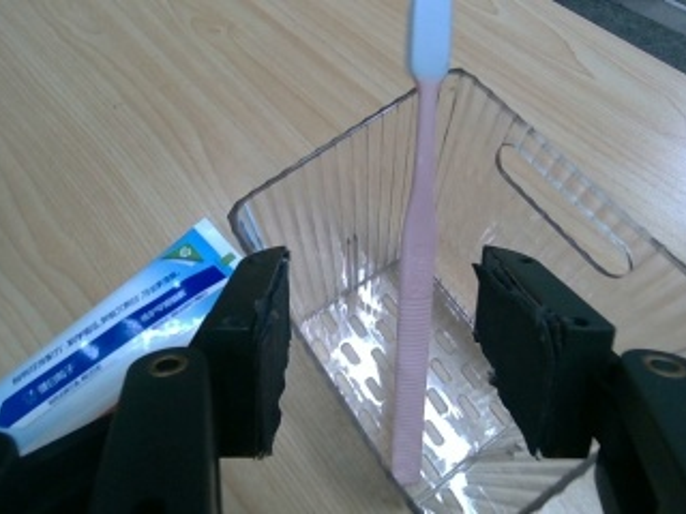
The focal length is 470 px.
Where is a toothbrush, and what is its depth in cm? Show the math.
Pixel: (412, 348)
Endpoints: (402, 241), (436, 243)
Span in the image = sqrt((436 - 402)^2 + (243 - 241)^2) = 34 px
Physical span: about 1.1 cm
Distance from the camera = focal length * physical span / span in the image = 470 * 1.1 / 34 = 15.2 cm
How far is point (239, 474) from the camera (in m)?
0.203
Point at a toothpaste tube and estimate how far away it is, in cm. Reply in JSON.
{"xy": [58, 390], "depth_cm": 19.5}
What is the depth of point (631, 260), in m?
0.129
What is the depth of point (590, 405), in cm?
7.7
